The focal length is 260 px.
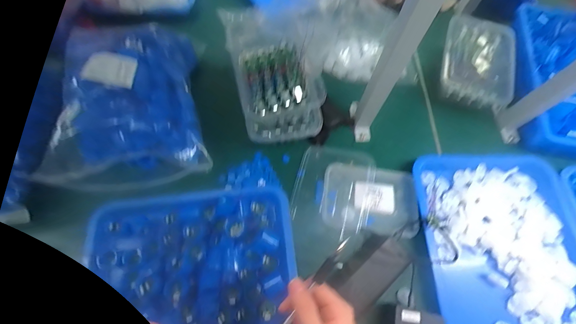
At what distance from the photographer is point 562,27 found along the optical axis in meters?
0.558

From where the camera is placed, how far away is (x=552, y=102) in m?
0.443

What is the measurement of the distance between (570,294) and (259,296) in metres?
0.491

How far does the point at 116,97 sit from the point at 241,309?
410 millimetres

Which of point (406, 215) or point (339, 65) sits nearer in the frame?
point (406, 215)

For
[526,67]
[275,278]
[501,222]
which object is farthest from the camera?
[526,67]

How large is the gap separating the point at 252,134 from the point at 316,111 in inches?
4.89

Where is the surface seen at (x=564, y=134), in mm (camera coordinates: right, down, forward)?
(513, -51, 483)

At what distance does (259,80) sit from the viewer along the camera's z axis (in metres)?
0.472

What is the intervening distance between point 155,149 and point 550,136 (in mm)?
732

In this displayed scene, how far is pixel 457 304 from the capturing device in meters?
0.413

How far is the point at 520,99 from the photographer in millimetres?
492

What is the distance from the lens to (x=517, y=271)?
1.393 ft

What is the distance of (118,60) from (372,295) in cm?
55.7

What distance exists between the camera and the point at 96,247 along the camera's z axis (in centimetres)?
41.7

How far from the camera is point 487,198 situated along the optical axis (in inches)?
18.44

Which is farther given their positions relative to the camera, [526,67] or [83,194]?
[526,67]

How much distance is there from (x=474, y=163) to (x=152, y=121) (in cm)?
61.3

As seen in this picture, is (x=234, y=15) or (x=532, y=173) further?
(x=234, y=15)

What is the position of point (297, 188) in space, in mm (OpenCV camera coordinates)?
(18, 50, 487)

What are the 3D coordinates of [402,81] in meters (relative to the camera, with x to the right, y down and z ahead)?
(0.261, -0.183, 0.594)

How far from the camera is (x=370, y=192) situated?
483mm

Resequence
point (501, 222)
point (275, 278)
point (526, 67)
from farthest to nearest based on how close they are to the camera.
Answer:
point (526, 67), point (501, 222), point (275, 278)
